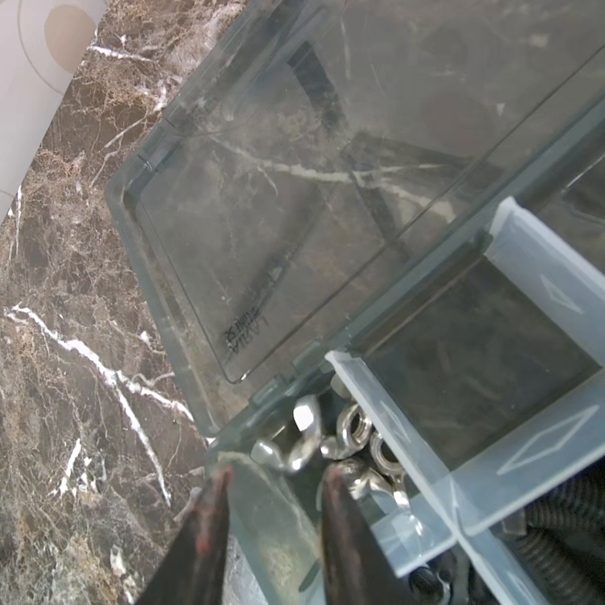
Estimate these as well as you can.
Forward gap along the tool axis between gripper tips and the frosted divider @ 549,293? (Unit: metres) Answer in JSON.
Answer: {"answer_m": 0.050}
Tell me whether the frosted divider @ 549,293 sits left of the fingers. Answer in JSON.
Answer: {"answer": false}
